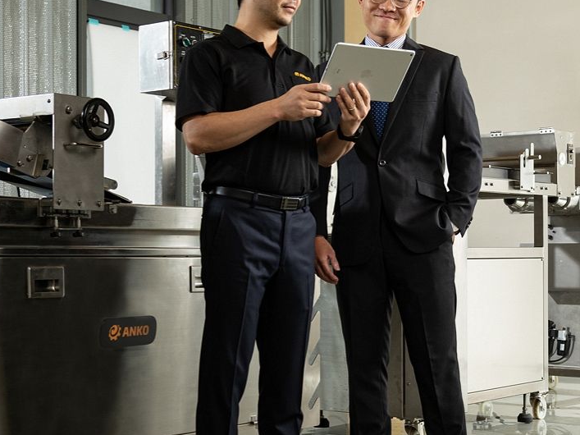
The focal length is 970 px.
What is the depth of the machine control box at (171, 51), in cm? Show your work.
Edge pixels: (138, 31), (220, 31)
Physical size ≈ 26.5 cm
Apparent size = 220 - 138 = 82 px
Distance = focal length · physical size / apparent size = 970 · 26.5 / 82 = 313.5 cm
